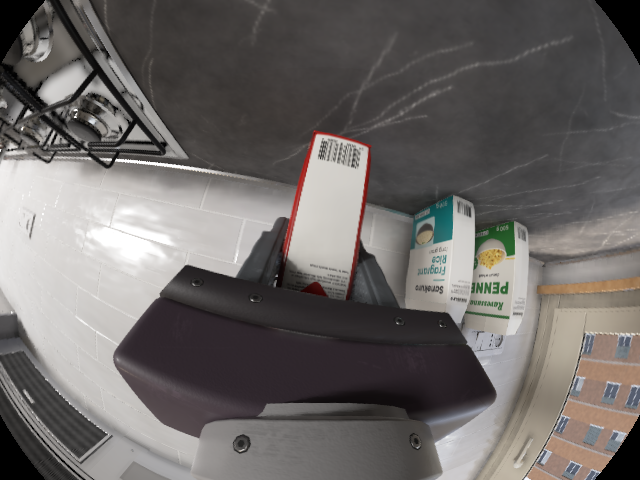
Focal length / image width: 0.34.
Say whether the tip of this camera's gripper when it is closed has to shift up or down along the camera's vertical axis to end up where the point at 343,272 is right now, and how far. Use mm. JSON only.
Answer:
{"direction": "down", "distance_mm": 21}

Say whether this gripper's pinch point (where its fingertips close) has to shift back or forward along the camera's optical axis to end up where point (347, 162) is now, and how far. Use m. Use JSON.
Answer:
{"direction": "back", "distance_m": 0.047}

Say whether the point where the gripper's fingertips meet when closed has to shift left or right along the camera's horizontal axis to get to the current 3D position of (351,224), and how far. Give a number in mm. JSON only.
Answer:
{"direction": "right", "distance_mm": 22}

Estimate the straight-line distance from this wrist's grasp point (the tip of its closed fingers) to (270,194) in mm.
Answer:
206

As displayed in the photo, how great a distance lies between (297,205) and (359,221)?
0.129ft

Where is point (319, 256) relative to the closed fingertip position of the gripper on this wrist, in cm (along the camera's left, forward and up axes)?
(-0.3, -6.0, -1.1)

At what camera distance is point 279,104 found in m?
0.173

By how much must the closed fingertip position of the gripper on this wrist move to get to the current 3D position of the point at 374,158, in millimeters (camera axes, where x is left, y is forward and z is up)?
(-65, 48, 91)

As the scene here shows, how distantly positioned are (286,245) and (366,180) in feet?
0.219

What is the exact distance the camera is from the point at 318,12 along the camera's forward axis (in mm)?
80

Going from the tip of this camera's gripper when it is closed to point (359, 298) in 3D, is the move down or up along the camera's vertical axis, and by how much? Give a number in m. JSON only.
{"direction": "down", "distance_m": 0.033}

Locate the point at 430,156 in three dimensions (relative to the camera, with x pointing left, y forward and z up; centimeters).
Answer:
(-11.7, 20.1, 8.8)

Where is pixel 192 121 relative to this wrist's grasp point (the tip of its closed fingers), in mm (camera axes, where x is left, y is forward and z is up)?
(148, 18, 139)

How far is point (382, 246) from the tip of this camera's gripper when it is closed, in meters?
0.218

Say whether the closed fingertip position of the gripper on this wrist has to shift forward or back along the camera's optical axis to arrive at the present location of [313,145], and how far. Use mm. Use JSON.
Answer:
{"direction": "back", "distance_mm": 47}

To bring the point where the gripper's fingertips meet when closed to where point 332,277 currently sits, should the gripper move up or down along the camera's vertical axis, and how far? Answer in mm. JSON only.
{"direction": "down", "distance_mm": 23}

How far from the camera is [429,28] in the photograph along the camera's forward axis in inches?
2.90

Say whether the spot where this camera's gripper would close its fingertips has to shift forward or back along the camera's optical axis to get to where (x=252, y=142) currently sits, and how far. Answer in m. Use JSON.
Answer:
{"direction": "forward", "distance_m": 0.057}

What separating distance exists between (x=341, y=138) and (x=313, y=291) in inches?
4.08

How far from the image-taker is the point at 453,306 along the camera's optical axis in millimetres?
235
